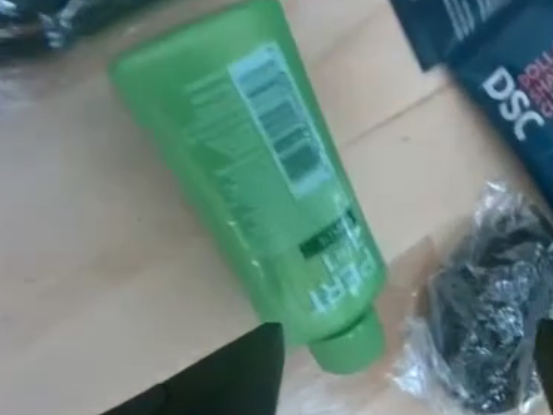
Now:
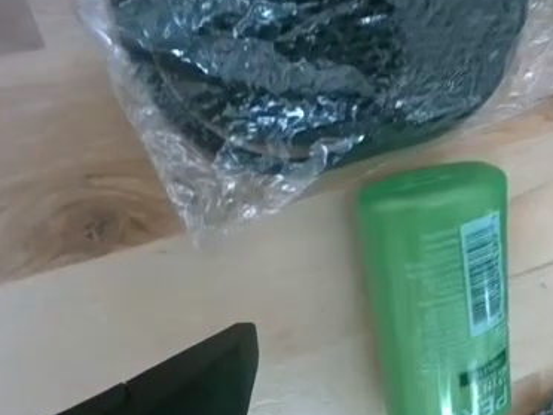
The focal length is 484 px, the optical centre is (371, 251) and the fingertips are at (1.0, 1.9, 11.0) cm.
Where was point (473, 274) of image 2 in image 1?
[268, 123]
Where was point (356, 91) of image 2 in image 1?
out of view
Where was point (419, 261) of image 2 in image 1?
[193, 120]
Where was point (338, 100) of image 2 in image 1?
out of view
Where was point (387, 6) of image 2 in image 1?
out of view
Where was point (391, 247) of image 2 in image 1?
[155, 113]
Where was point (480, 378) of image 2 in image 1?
[327, 245]
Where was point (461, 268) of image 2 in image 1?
[249, 119]
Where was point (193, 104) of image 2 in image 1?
out of view
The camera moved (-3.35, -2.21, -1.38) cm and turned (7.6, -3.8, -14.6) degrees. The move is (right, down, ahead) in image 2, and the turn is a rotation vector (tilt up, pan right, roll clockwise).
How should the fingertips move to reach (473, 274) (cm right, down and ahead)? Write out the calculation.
Match in image 1: (268, 123)
Lens distortion: small
Corrected for the turn = (268, 123) rotated by (-7.6, 3.8, 14.6) degrees = (329, 173)
Disparity in x = 329 − 473 = -144 px
Pixels from centre = 329 − 371 = -42 px
Depth = (focal length × move right − pixels from centre × move ahead) / disparity = (484 × (-3.35) − (-42) × (-1.38)) / (-144) = (-1621.4 − 57.96) / (-144) = -1679.36 / (-144) = 11.7 cm
Right of the camera = (x − centre x) × depth / focal length = (473 − 371) × 11.7 / 484 = 2.5 cm
Down from the camera = (y − centre y) × depth / focal length = (274 − 251) × 11.7 / 484 = 0.6 cm
Offset = (right, down, depth) − fingertips = (2.5, 0.6, 11.7) − (1.0, 1.9, 11.0) = (1.5, -1.3, 0.7) cm
If I closed now, would that point be between the fingertips? maybe
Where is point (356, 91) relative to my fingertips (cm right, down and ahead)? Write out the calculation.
Match in image 1: out of view, so can't triangulate
Estimated depth ≈ 11.1 cm
Right of the camera = (x − centre x) × depth / focal length = (356 − 371) × 11.1 / 484 = -0.3 cm
Down from the camera = (y − centre y) × depth / focal length = (91 − 251) × 11.1 / 484 = -3.7 cm
Offset = (right, down, depth) − fingertips = (-0.3, -3.7, 11.1) − (1.0, 1.9, 11.0) = (-1.3, -5.6, 0.1) cm
If I closed now, would that point be between the fingertips? no
